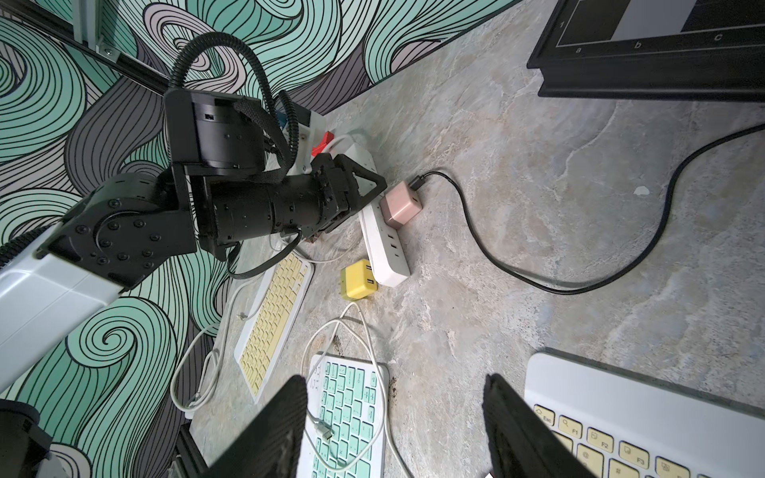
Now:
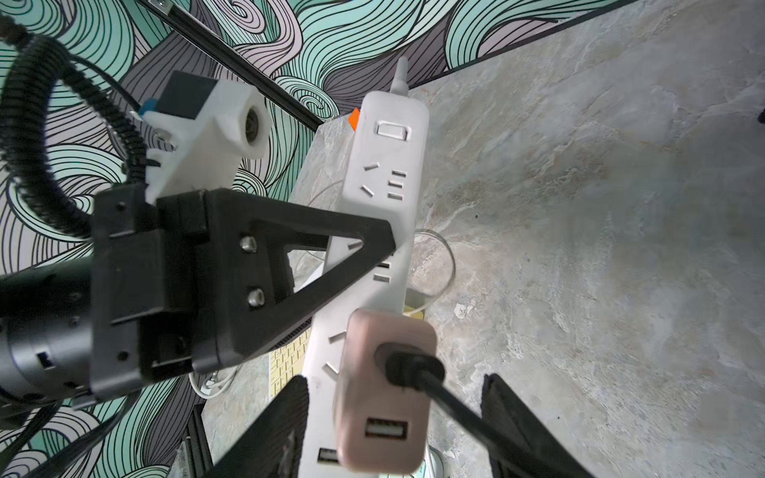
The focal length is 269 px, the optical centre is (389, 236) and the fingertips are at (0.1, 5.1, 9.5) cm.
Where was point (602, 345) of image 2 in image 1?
[473, 253]
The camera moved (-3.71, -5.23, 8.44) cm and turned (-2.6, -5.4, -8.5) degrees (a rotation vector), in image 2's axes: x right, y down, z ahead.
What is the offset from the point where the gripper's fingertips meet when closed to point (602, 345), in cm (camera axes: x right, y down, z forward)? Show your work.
Match in image 1: (473, 253)
Lens distortion: small
Corrected for the turn = (473, 253) rotated by (2.6, 5.4, 8.5) degrees = (499, 256)
Shift in x = 499 - 602 = -103 px
Pixels from centre = 499 - 389 = 110 px
Depth = (focal length · move right - pixels from centre · move ahead) / shift = (269 · (-3.71) - 110 · 8.44) / (-103) = (-997.99 - 928.4) / (-103) = -1926.39 / (-103) = 18.7 cm
Right of the camera ≈ 14.8 cm
Down from the camera ≈ 7.1 cm
From the fingertips = (right, down, depth) - fingertips = (14.8, 7.1, 18.7) - (0.1, 5.1, 9.5) = (14.7, 2.0, 9.2) cm
Between the fingers? no
